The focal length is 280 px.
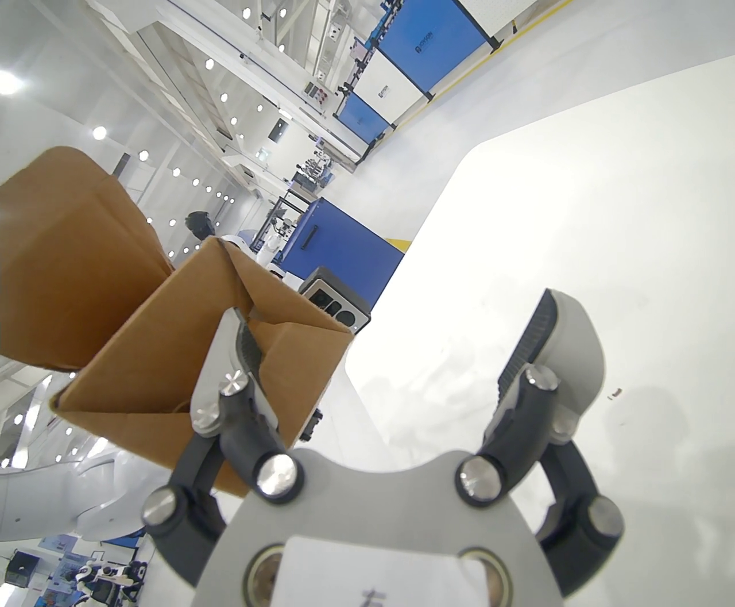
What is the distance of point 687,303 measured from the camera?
20.9 centimetres

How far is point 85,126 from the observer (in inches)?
128.85

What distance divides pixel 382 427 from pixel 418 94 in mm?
4865

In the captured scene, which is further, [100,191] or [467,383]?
[467,383]

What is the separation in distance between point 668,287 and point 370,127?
564.0 cm

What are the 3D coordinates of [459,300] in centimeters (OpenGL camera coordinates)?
(12.6, -1.4, -42.1)

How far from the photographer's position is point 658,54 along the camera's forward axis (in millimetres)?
1171

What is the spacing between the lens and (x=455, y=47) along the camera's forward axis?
3233 millimetres

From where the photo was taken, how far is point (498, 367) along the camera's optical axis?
31.3 centimetres

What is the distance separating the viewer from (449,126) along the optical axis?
2872mm

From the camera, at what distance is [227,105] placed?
5.053 meters

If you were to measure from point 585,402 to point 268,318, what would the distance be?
0.125 meters

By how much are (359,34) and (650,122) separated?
5799 mm

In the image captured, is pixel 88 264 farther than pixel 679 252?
No

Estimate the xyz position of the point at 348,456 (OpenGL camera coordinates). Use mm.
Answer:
(-166, -969, -1613)

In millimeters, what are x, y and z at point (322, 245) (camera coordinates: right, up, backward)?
(-266, 227, -1391)

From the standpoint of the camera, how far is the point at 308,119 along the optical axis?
174.60 inches

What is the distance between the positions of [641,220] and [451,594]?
1.177ft

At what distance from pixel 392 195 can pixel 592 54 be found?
1994 mm

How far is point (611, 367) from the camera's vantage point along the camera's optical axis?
0.756 feet

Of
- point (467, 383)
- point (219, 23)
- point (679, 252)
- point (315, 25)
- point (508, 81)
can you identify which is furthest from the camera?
point (315, 25)

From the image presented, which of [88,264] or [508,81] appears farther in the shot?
[508,81]

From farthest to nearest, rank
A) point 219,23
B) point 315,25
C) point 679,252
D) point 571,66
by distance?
point 315,25
point 219,23
point 571,66
point 679,252
